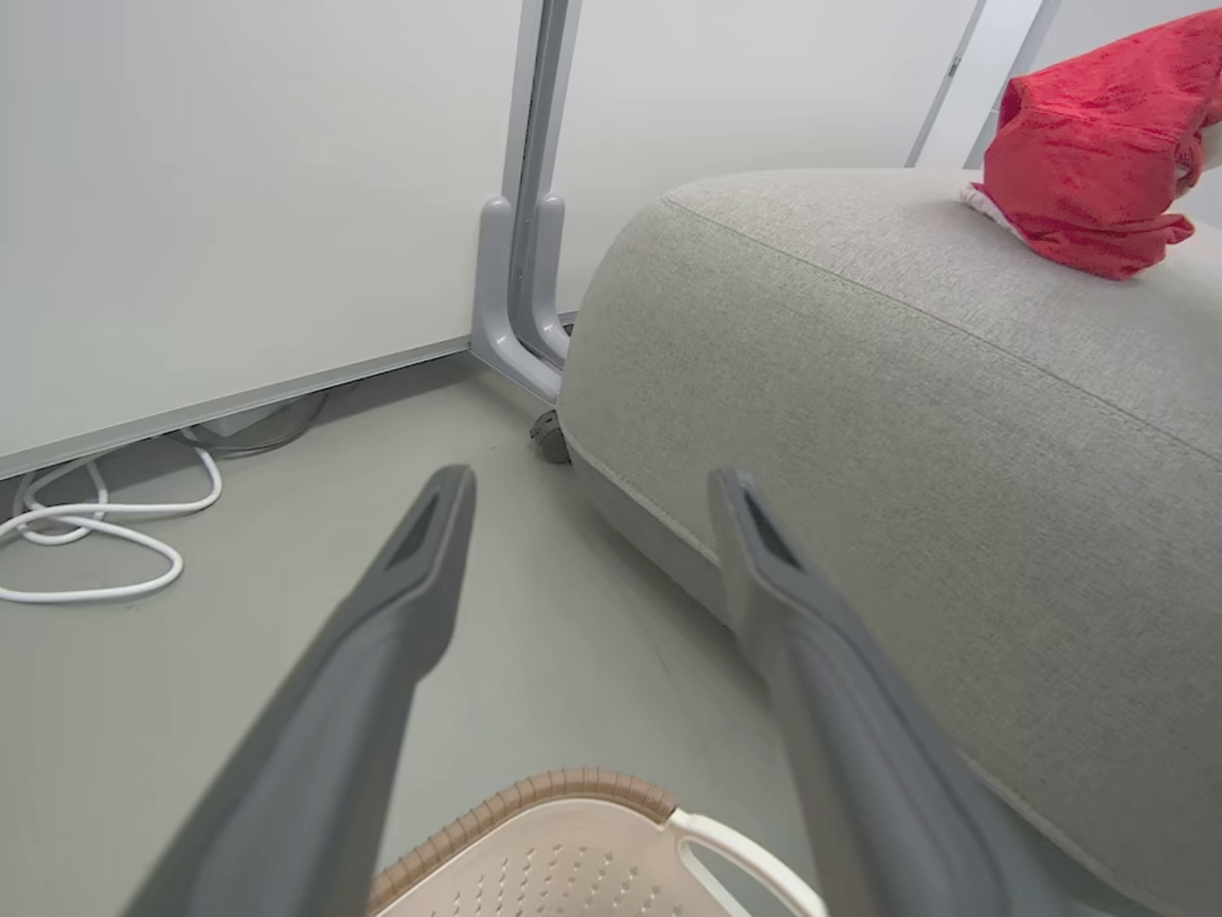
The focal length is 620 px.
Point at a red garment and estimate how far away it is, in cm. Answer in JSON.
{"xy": [1102, 116], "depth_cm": 33.5}
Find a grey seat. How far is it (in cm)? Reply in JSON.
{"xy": [1091, 469], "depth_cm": 28.4}
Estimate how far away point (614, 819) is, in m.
0.278
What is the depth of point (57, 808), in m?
0.350
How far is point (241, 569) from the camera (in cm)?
51.0
